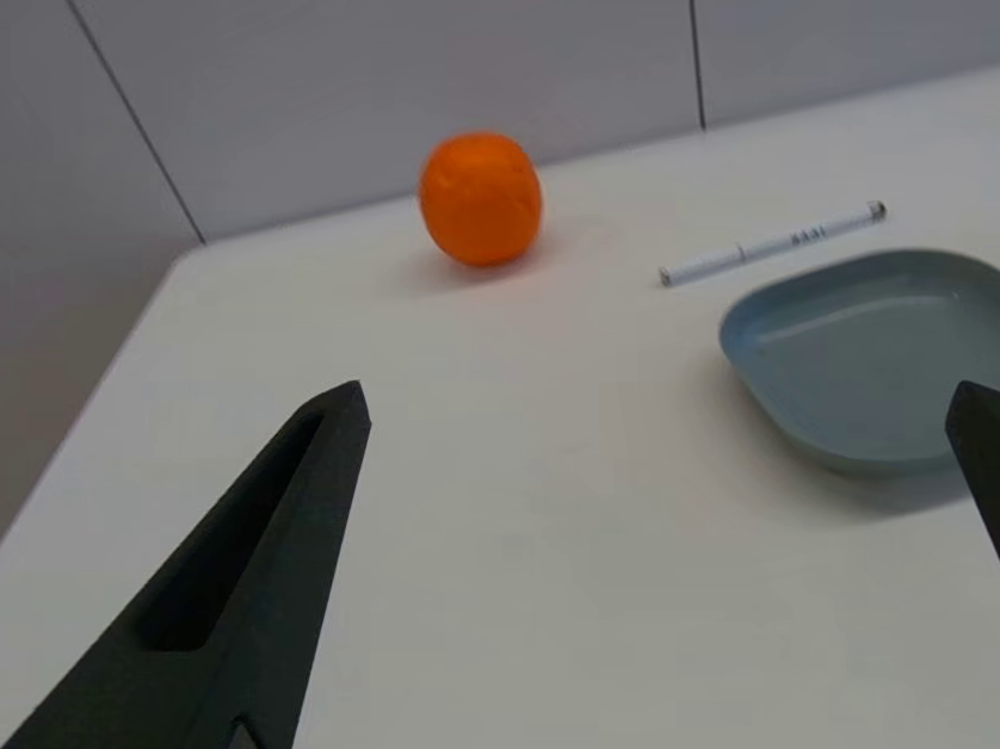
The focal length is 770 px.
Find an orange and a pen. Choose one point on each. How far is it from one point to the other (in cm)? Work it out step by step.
Orange: pixel (480, 186), depth ≈ 43.6 cm
Pen: pixel (739, 254), depth ≈ 43.0 cm
Offset across the image ≈ 15.1 cm
Depth offset = 43.6 − 43.0 = 0.6 cm
Total distance = √(offset across the image² + depth offset²) = √(15.1² + 0.6²) = 15.1 cm
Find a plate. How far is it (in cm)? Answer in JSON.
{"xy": [856, 341], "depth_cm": 35.0}
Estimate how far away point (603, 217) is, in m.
0.51
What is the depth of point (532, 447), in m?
0.34
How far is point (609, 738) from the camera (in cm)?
23.3
